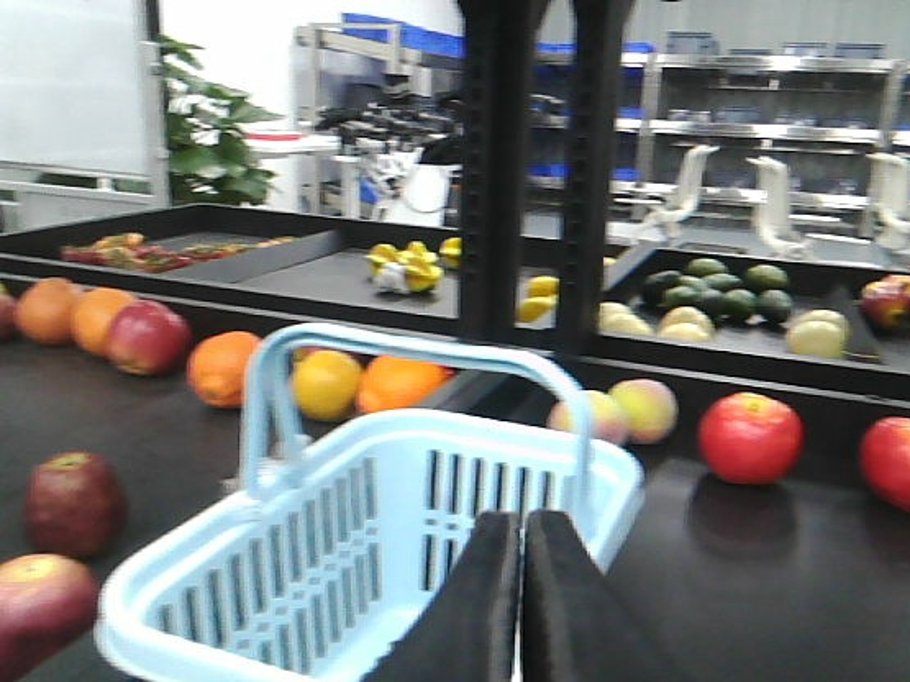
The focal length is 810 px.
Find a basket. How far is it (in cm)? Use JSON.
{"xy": [256, 610], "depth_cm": 45.4}
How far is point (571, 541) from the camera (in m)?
0.104
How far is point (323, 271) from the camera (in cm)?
171.1
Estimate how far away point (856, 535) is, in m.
0.741
